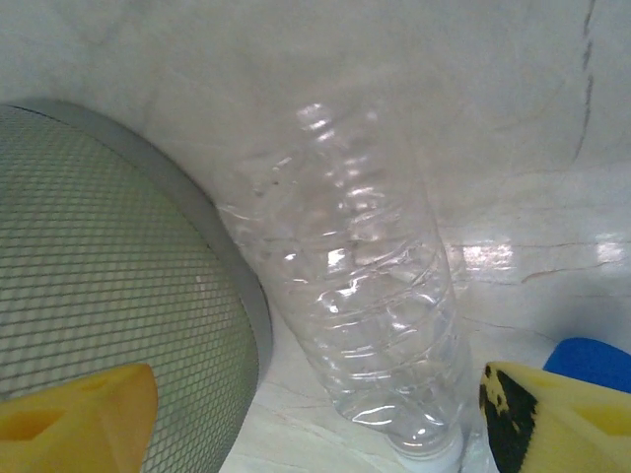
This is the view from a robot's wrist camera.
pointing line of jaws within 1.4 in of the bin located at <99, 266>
No

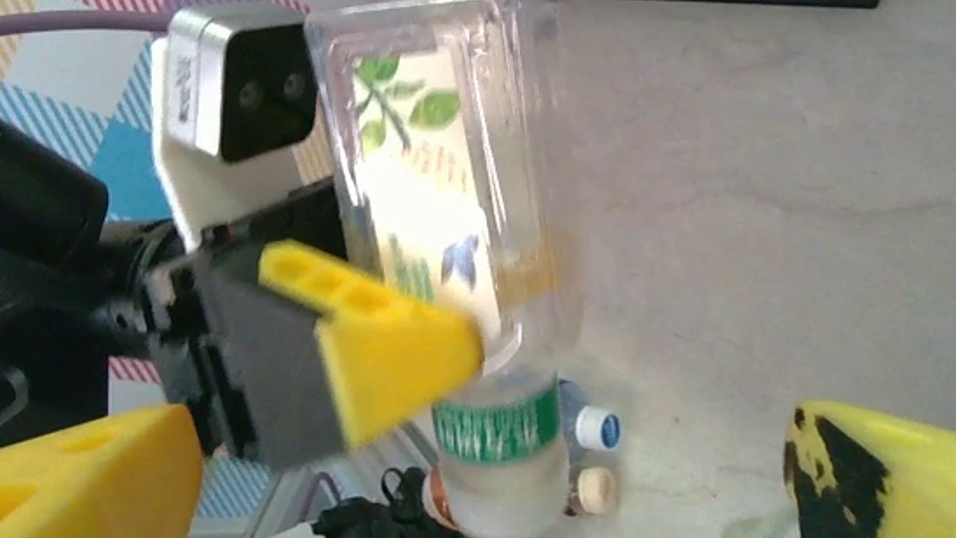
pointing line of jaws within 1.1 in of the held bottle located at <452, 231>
Yes

